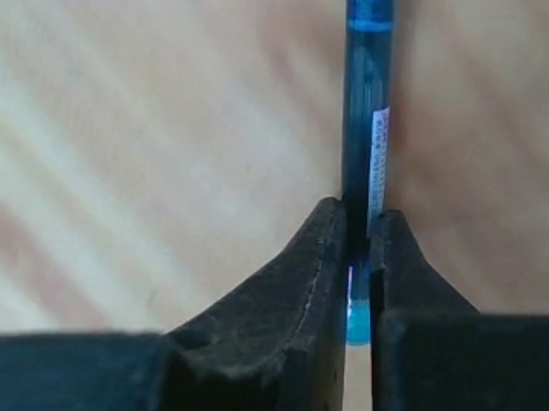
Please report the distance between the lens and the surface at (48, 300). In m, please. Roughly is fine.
About 0.18 metres

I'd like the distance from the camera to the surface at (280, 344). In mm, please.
About 75 millimetres

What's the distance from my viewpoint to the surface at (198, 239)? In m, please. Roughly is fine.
About 0.16 metres

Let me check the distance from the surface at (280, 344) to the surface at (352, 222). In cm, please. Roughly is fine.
About 7 centimetres

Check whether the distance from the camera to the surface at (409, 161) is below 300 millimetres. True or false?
True

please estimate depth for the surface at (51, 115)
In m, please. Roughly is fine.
About 0.16 metres

